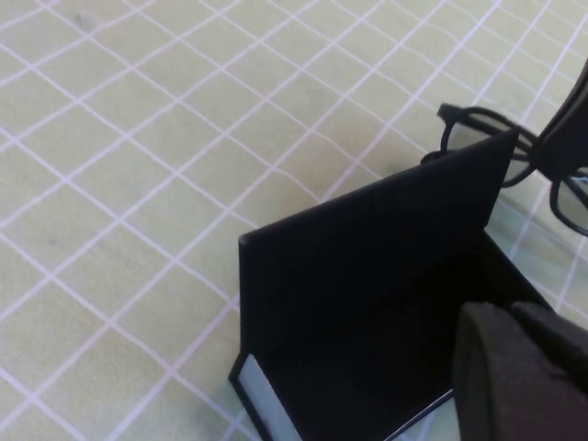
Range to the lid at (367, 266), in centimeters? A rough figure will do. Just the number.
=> 27
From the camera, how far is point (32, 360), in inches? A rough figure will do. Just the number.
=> 10
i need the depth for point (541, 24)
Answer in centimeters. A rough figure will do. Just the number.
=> 54
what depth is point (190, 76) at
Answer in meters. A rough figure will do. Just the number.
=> 0.40
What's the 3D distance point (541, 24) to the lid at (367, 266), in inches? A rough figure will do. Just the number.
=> 16
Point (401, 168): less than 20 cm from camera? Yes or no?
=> no
